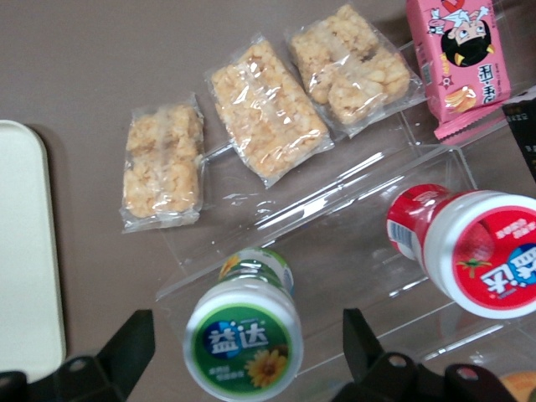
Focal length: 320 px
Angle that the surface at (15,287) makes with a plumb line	90°
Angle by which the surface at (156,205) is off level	7°
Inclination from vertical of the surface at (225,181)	90°
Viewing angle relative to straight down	7°
